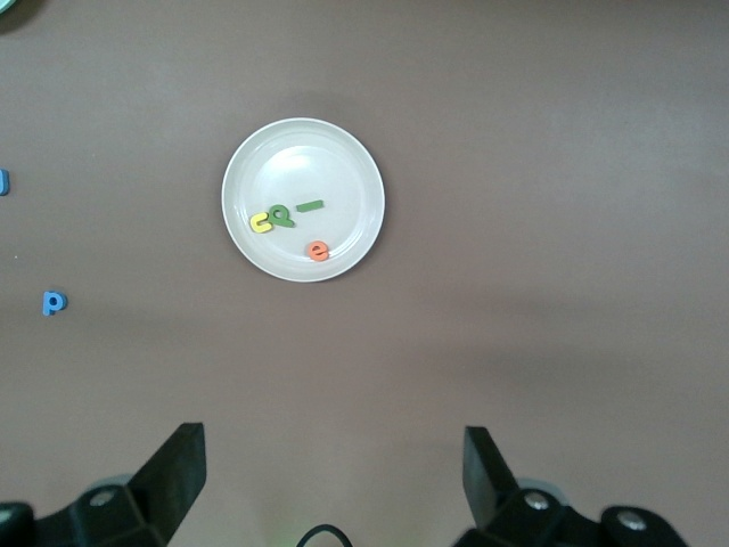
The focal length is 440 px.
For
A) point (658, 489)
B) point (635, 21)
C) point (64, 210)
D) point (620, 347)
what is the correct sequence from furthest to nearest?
point (658, 489), point (620, 347), point (64, 210), point (635, 21)

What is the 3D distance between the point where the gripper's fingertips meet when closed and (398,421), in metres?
0.48

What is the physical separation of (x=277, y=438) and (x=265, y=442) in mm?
18

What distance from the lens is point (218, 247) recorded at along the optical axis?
22.63 inches

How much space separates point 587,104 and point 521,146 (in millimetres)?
93

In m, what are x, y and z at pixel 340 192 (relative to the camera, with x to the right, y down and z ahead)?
(-0.034, -0.105, 0.555)

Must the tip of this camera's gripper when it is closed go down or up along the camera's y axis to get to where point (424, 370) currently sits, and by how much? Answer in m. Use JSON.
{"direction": "down", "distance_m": 0.072}

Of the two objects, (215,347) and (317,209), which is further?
(215,347)

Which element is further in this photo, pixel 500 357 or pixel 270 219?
pixel 500 357

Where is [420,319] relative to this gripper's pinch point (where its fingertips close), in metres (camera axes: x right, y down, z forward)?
(0.083, 0.000, 0.430)

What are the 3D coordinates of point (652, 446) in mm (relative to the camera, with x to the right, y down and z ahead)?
(410, 246, 629)

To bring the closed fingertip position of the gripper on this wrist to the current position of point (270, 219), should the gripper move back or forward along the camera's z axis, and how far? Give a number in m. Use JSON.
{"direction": "forward", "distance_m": 0.396}

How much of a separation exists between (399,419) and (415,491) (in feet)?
0.39

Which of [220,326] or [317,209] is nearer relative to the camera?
[317,209]

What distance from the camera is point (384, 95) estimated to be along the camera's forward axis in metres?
0.54

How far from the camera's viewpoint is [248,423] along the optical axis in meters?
0.62

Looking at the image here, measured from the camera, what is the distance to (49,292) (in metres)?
0.58

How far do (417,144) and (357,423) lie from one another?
1.274ft

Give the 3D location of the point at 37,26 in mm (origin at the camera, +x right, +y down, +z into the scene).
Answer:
(-392, -294, 519)

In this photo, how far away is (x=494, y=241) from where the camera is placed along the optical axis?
0.57m

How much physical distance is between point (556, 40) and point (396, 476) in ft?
2.02

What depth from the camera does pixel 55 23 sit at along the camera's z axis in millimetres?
518

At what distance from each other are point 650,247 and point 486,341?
9.69 inches

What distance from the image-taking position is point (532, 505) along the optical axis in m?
0.10

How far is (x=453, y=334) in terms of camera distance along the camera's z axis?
1.959ft

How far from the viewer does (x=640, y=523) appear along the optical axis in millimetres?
93

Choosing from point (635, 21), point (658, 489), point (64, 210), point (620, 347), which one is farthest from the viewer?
point (658, 489)
